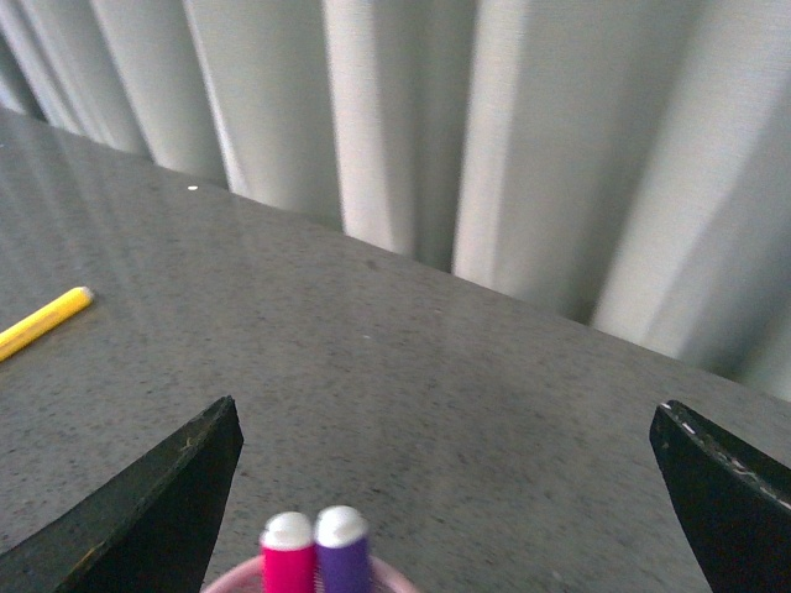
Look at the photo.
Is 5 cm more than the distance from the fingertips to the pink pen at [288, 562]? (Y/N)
N

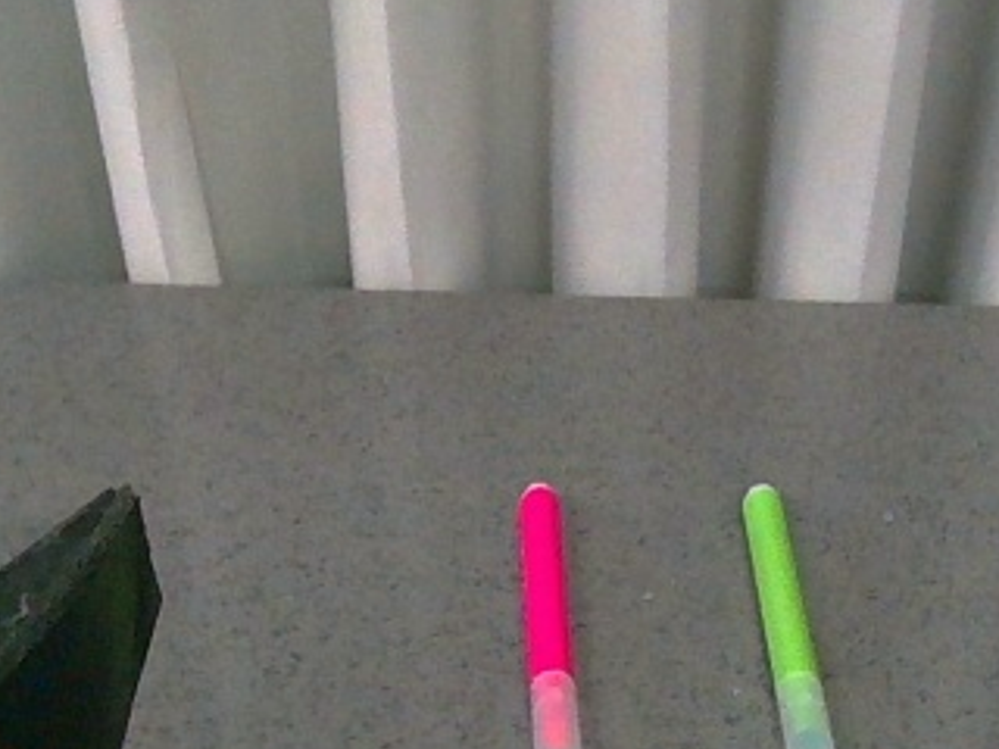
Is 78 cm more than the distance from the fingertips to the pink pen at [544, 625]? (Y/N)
Y

